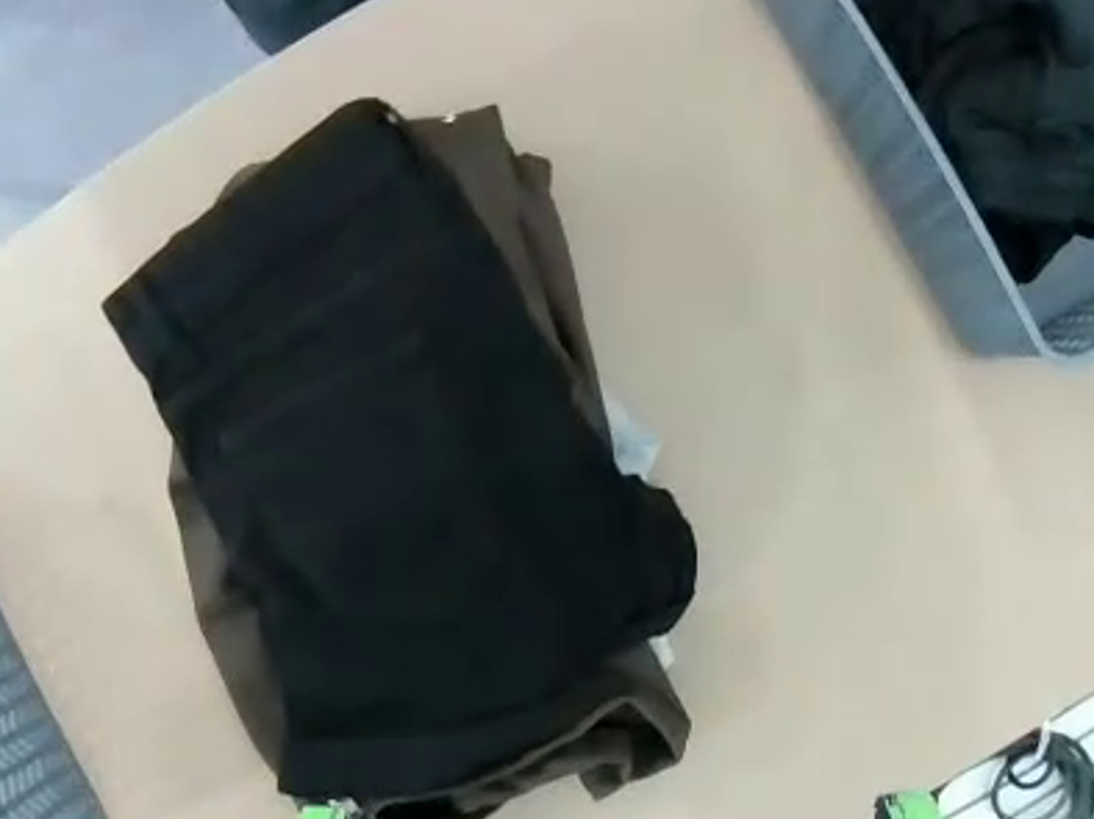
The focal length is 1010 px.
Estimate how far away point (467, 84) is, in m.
0.557
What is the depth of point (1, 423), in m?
0.578
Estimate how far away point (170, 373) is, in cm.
47.6
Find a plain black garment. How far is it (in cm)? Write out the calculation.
Pixel: (404, 462)
Endpoints: (193, 228), (544, 742)
Span in pixels = √((544 - 193)² + (742 - 228)²) = 622 px
Actual span ≈ 31.2 cm
Depth = focal length · actual span / span in pixels = 1010 · 31.2 / 622 = 50.7 cm
